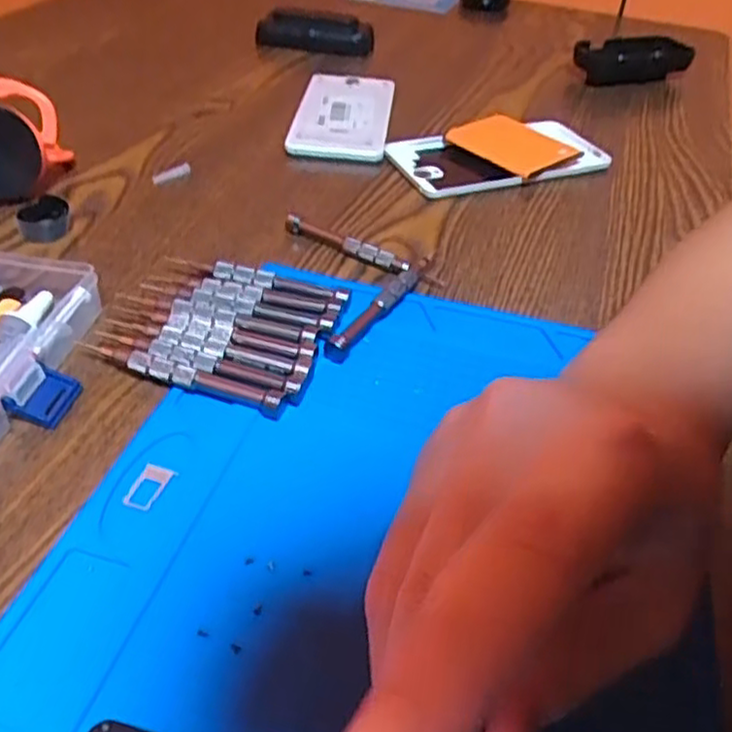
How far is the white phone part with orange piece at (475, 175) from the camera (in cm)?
50.5
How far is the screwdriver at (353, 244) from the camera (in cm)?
41.1
